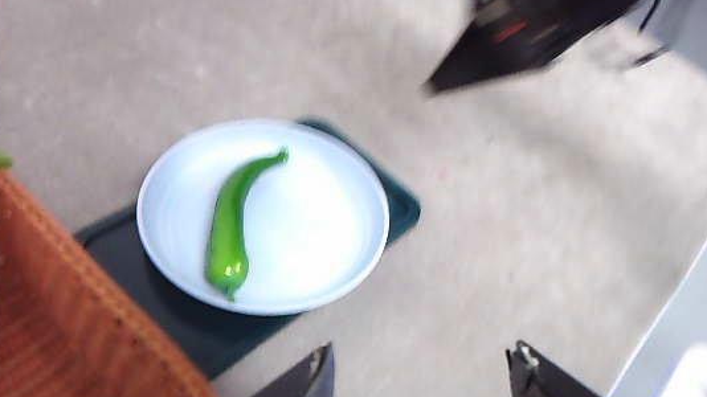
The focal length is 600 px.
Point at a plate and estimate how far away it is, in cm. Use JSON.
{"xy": [315, 211], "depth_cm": 55.3}
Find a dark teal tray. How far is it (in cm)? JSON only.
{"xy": [216, 336], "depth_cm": 45.6}
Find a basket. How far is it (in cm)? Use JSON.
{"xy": [94, 392], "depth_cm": 40.7}
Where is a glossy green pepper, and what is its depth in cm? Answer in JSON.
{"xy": [227, 264], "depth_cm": 46.5}
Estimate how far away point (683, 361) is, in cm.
54.9
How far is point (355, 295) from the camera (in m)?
0.512
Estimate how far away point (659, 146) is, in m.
0.740
